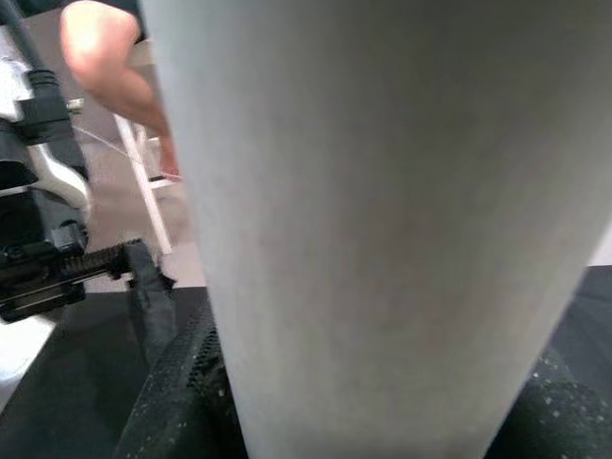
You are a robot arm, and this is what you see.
closer to camera (the surface at (442, 90) vs the surface at (260, 426)) = the surface at (442, 90)
the surface at (260, 438) camera depth = 6.2 cm
distance the surface at (542, 295) to the surface at (259, 426) = 4.4 cm
Distance (the surface at (260, 426), the surface at (442, 90)) = 5.2 cm
